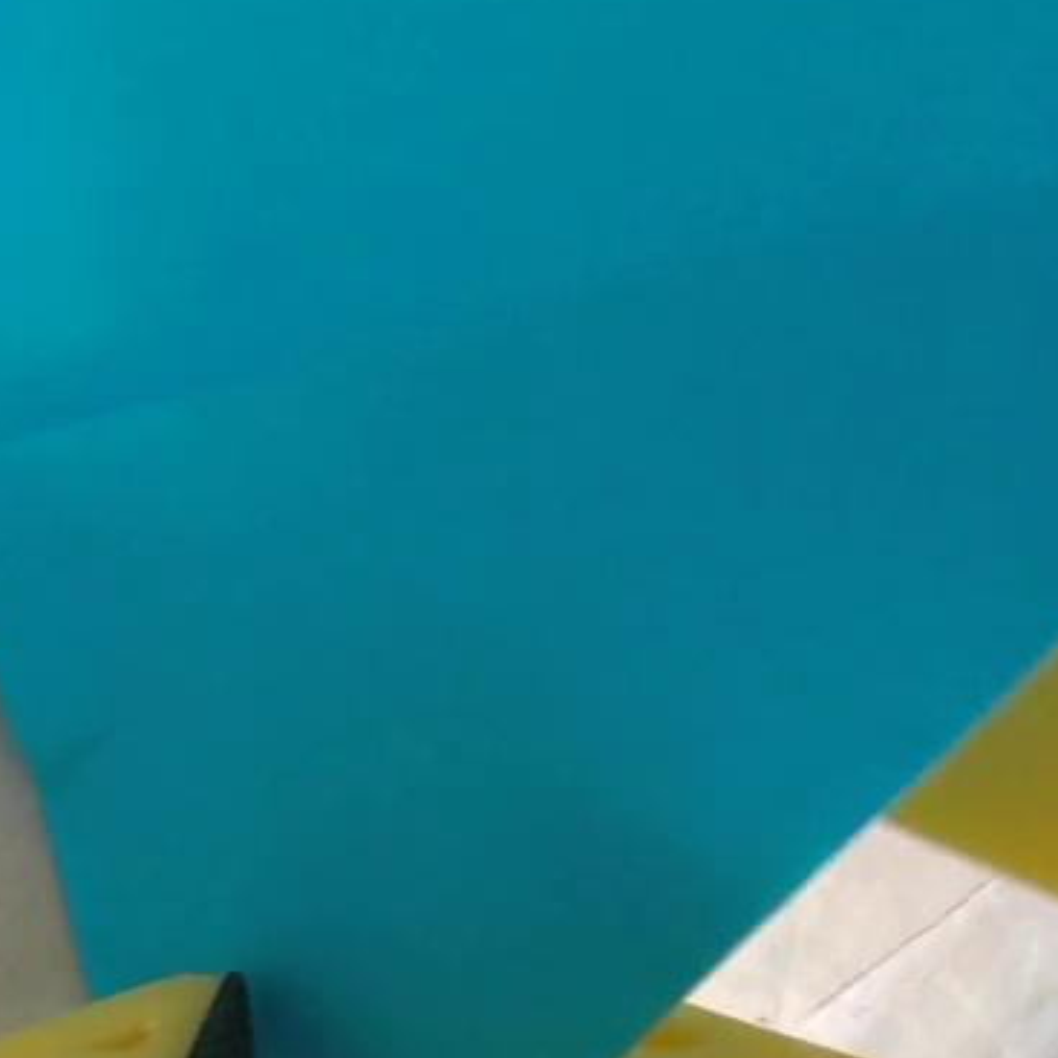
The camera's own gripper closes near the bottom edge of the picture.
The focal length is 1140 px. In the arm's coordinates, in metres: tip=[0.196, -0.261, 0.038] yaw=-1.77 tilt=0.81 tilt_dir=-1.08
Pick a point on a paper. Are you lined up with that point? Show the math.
Paper: pixel (569, 488)
Spot straight below the gripper: (385, 1034)
Offset right in the image ≈ -0.010 m, after correcting for the viewing angle (in raw pixels, the point is right of the landing spot)
Offset up in the image ≈ 0.041 m
Image right, in the arm's axes = (cos(yaw), sin(yaw)) = (cos(-1.77), sin(-1.77)) = (-0.198, -0.980)
Image up, in the arm's axes = (-sin(yaw), cos(yaw)) = (0.980, -0.198)
Move = offset right × image right + offset up × image up = -0.010 × (-0.198, -0.980) + 0.041 × (0.980, -0.198) = (0.042, 0.002) m
Goal = tip + move = (0.196, -0.261) + (0.042, 0.002) = (0.238, -0.259) m
Length of the move = √(0.042² + 0.002²) = 0.042 m
Lined up (within 0.02 m)? 0.042 ≥ 0.02, so no
